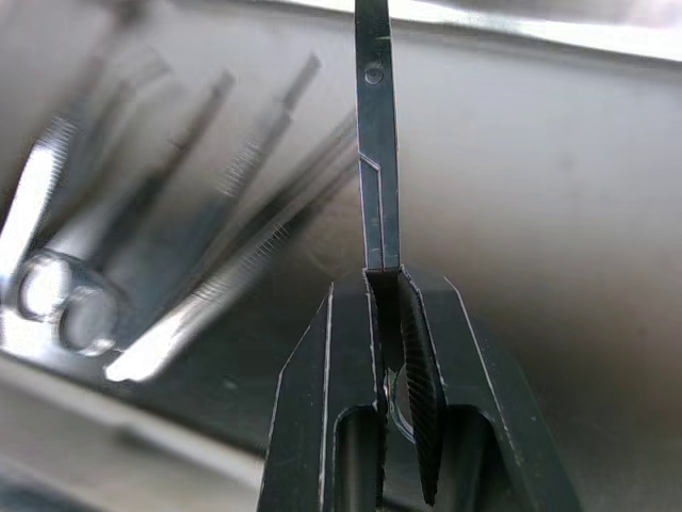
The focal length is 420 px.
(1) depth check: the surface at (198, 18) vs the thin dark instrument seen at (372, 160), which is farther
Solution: The surface at (198, 18), it's more distant.
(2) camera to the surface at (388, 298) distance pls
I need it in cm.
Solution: It's roughly 9.2 centimeters from the lens.
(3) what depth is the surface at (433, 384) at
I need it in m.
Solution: Somewhere near 0.062 meters.
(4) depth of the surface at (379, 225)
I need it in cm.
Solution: About 9.5 centimeters from the camera.
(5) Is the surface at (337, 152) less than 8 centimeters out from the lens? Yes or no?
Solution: No
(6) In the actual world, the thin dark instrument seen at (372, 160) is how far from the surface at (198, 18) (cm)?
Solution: Close to 14.7 centimeters.
